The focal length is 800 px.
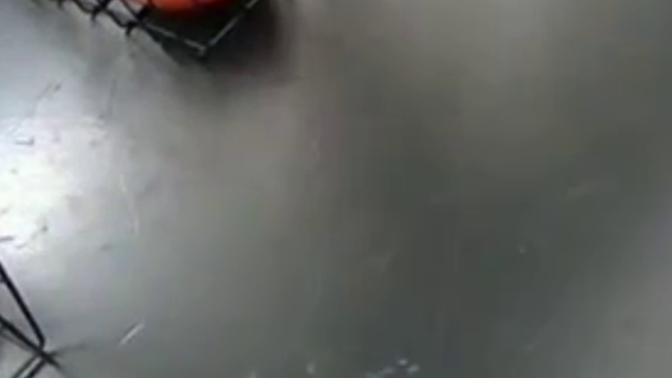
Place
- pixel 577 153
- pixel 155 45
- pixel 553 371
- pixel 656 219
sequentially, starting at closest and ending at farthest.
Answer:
pixel 553 371
pixel 656 219
pixel 577 153
pixel 155 45

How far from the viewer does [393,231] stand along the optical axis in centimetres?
32.4

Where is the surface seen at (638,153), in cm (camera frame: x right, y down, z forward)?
(12.6, -1.6, 32.0)

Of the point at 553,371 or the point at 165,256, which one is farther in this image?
the point at 165,256

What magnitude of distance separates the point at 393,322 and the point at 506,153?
0.300 ft

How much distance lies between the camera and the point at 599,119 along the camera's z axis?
1.103 ft

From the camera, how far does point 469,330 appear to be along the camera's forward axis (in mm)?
288

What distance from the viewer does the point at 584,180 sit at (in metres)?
0.318

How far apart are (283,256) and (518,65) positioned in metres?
0.139

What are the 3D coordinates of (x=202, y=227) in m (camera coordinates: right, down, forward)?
(-0.053, 0.017, 0.349)

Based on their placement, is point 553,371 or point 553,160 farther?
point 553,160

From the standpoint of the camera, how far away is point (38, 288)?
348mm

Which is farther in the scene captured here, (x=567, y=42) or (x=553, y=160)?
(x=567, y=42)

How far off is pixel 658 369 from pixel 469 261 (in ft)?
0.276

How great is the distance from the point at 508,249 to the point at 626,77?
0.105 metres

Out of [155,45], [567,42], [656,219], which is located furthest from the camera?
[155,45]

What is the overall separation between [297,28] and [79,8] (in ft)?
0.402

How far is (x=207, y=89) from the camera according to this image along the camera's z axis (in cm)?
40.1

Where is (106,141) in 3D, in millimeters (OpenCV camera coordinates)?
(-100, -20, 394)

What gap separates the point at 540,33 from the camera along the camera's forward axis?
0.377m

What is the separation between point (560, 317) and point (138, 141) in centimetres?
21.0

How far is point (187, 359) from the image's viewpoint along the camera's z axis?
1.016 feet

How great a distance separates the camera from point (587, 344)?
0.894ft
